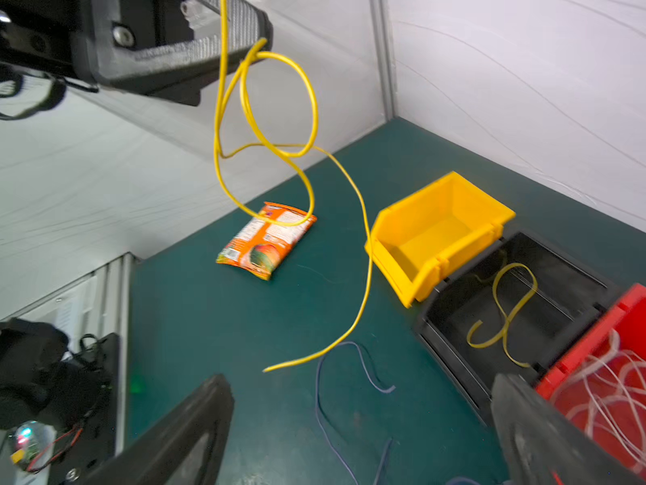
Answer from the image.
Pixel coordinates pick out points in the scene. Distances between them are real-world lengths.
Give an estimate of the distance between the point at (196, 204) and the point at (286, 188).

Looks like 0.205 m.

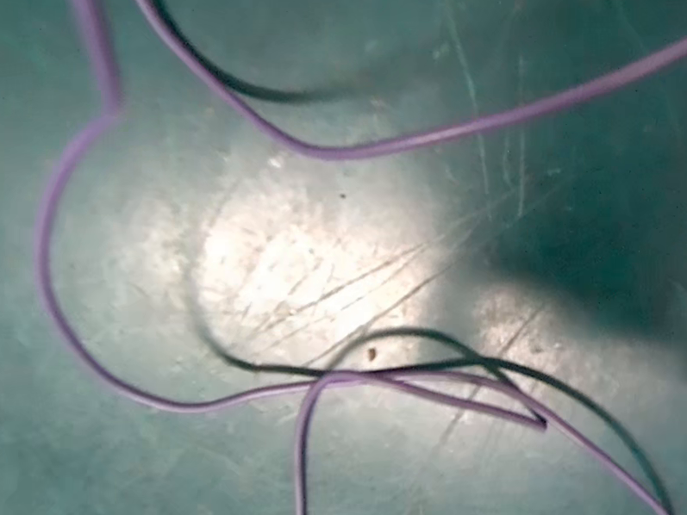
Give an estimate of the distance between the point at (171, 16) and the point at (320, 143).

Looks like 0.033 m.

